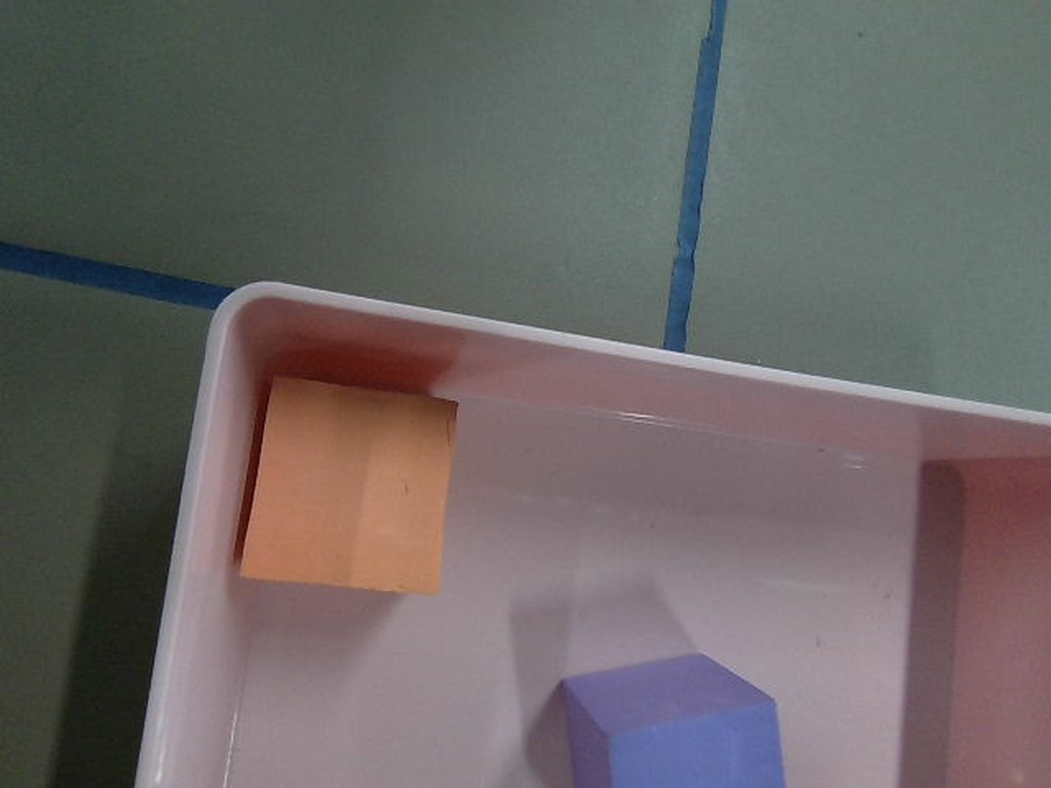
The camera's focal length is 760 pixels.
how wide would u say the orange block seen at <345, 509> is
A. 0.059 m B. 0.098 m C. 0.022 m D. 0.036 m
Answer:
A
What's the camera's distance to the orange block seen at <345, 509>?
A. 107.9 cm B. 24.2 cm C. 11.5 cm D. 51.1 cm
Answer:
B
